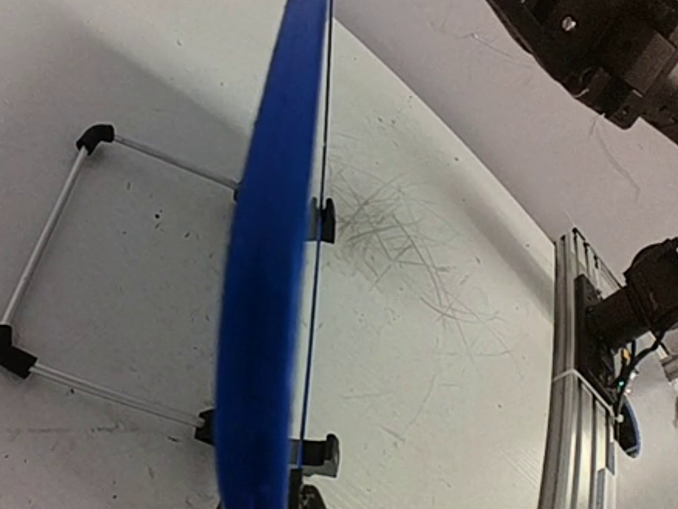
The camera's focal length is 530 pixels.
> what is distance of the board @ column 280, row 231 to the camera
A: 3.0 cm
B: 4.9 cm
B: 4.9 cm
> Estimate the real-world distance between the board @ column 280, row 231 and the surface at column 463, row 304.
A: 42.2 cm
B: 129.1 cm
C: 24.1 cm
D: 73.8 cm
A: 42.2 cm
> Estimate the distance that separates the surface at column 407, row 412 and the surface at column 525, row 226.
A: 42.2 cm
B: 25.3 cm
A: 42.2 cm
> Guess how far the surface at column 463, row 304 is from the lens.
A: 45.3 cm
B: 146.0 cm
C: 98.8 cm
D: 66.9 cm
A: 45.3 cm
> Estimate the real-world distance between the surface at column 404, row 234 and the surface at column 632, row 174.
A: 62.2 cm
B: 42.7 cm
B: 42.7 cm
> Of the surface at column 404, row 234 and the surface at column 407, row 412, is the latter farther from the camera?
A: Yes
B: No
B: No
